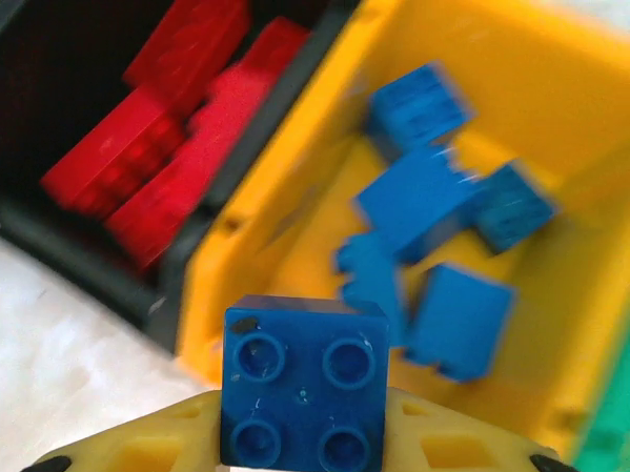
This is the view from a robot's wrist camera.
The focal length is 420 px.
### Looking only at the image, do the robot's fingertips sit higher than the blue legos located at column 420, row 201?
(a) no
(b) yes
a

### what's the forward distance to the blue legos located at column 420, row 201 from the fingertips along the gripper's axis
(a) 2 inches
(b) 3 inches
b

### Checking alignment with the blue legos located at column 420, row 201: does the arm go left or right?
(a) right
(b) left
a

